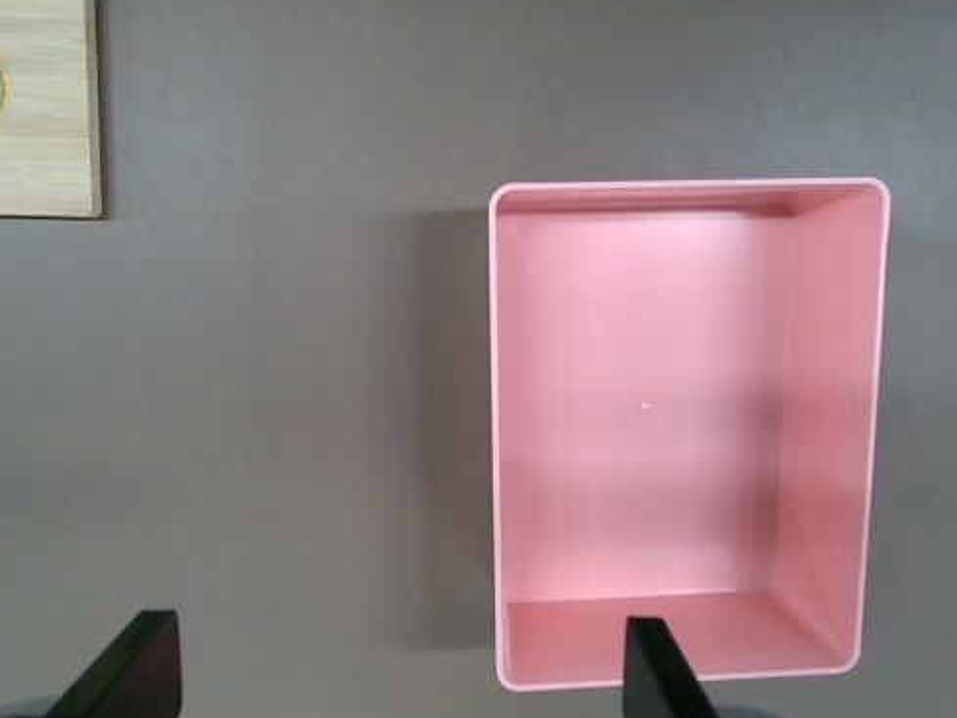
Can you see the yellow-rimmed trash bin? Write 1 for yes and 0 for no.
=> 0
